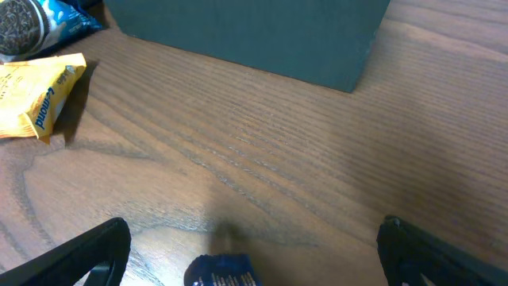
alignment offset from the tool axis to the small blue packet at (x=225, y=269): left by 1.2 centimeters and down by 3.2 centimeters
the small yellow packet at (x=37, y=80) lateral offset from jaws: left by 14.8 centimeters
end effector to the Oreo packet at (x=41, y=23) axial: 14.9 centimeters
the small blue packet at (x=225, y=269) camera depth: 11.9 centimeters
